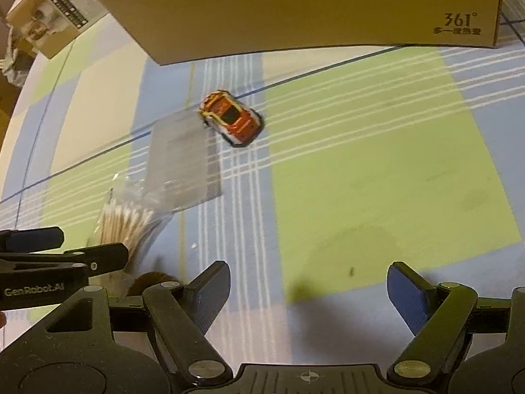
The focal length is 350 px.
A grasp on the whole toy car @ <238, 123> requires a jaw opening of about three centimetres.
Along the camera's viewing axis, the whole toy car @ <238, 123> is twenty-six centimetres out.
